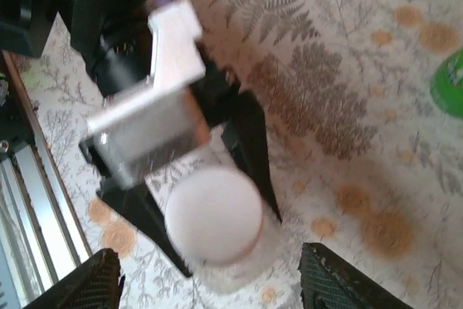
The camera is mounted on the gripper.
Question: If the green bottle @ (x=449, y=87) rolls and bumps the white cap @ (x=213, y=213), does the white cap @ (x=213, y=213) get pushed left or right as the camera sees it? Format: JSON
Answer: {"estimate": "left"}

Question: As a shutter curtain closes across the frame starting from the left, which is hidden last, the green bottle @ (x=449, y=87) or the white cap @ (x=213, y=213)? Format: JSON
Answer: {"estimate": "the green bottle"}

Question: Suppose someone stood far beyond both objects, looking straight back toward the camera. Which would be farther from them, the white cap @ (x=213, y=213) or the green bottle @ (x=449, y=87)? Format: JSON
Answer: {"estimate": "the white cap"}

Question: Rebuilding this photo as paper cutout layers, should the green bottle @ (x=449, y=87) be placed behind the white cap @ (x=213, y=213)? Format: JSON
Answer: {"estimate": "yes"}

